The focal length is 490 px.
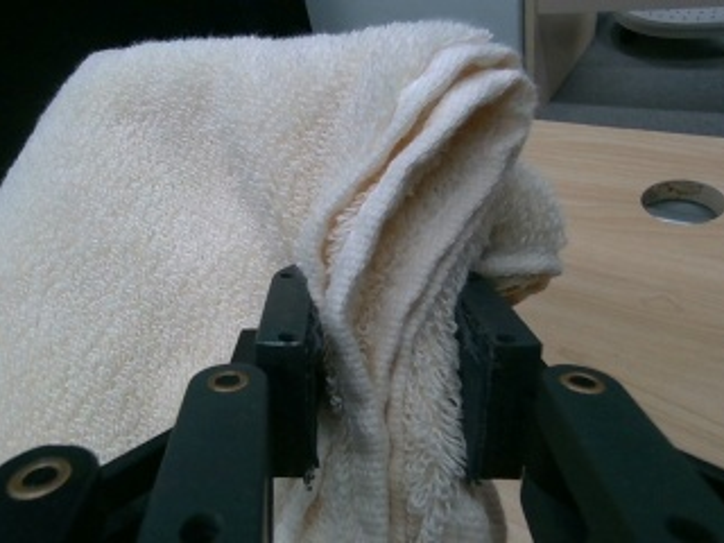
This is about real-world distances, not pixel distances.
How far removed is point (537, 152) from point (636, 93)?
50.84 inches

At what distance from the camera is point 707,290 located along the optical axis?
0.301 meters

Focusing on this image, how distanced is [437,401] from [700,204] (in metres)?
0.353

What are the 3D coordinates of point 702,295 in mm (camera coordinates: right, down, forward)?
(199, 14, 299)

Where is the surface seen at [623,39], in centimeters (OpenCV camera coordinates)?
(88.5, -78.9, 171.7)

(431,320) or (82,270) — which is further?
(82,270)

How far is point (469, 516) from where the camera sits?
0.082 m

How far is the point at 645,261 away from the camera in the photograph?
32.6cm

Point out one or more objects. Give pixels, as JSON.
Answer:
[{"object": "towel", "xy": [168, 227]}]

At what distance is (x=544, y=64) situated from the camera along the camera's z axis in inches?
57.14

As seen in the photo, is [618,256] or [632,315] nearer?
[632,315]

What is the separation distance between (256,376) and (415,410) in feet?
0.094

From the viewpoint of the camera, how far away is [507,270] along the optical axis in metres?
0.096

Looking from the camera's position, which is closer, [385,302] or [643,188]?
[385,302]

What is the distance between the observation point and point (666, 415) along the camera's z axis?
255 mm

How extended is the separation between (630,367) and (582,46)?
1716mm

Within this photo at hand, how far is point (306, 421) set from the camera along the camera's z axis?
0.076 meters

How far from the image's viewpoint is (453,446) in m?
0.083
